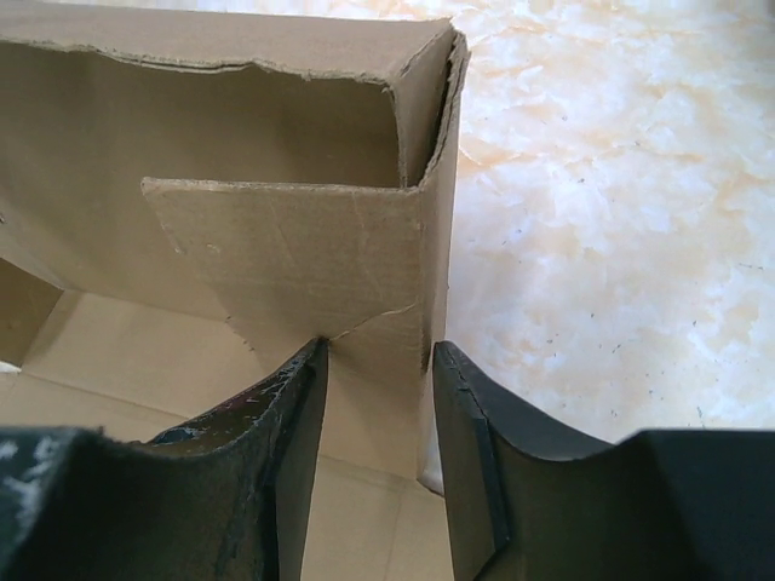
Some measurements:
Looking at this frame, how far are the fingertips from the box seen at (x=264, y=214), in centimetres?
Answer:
I'd put it at 6.1cm.
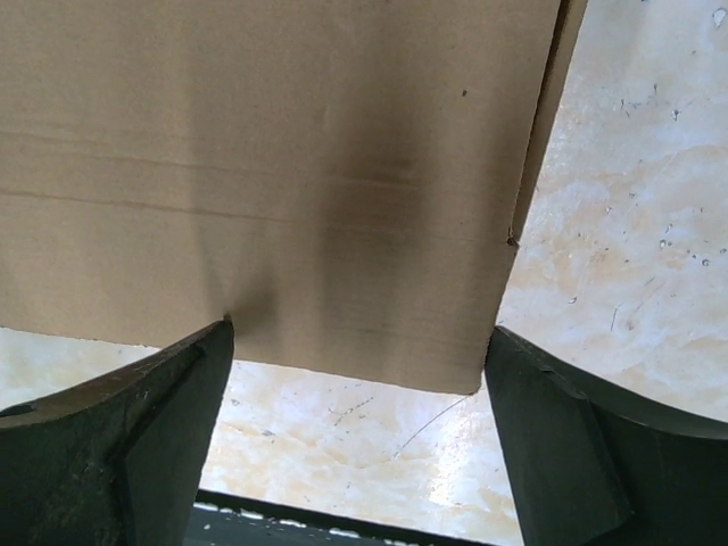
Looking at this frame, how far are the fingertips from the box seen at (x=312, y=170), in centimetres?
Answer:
I'd put it at 5.9cm.
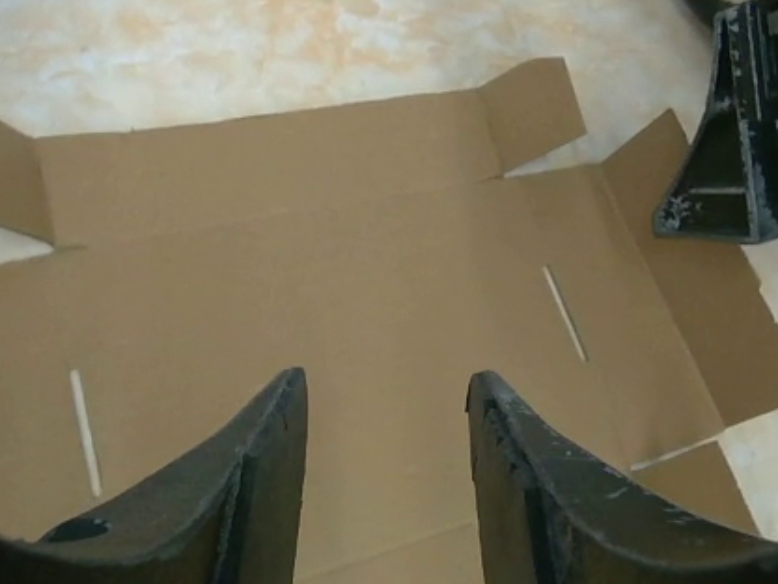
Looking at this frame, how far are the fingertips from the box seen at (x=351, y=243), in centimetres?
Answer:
I'd put it at 25.0cm.
